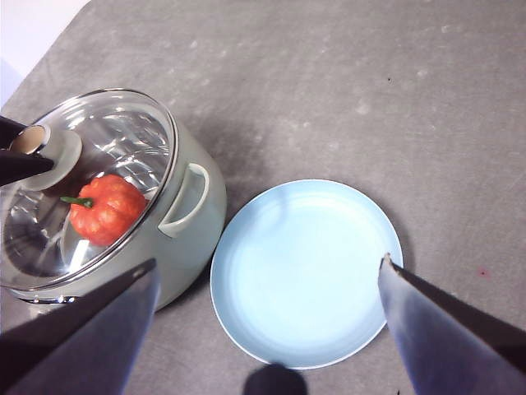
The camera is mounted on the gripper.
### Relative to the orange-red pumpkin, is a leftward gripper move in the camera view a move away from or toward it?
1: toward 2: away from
1

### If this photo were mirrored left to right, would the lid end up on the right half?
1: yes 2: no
1

